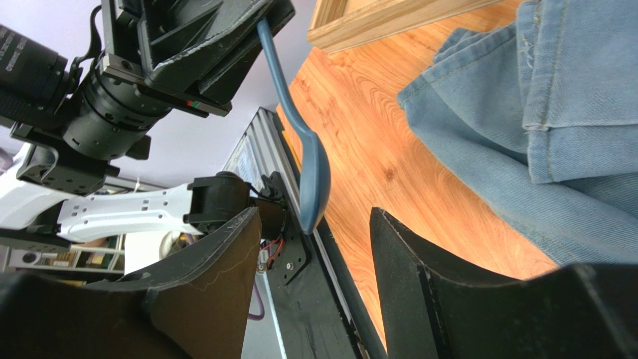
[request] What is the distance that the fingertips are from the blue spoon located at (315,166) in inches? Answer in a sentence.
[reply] The blue spoon located at (315,166) lies roughly 1.0 inches from the fingertips.
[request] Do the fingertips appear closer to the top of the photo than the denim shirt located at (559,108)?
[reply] No.
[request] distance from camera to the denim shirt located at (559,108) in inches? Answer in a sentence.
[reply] The estimated depth of the denim shirt located at (559,108) from the camera is 8.7 inches.
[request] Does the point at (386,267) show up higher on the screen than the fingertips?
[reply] No.
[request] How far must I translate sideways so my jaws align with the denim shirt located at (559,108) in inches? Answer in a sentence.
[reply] The arm's lateral step to align the jaws with the denim shirt located at (559,108) is 6.7 inches to the right.
